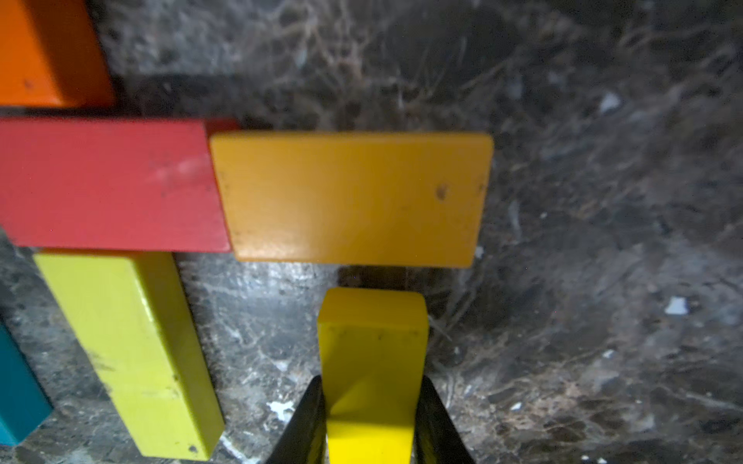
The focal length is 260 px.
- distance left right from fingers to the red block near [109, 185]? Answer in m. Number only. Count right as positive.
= -0.063
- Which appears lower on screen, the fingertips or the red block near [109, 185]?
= the fingertips
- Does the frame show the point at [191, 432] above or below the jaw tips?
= below
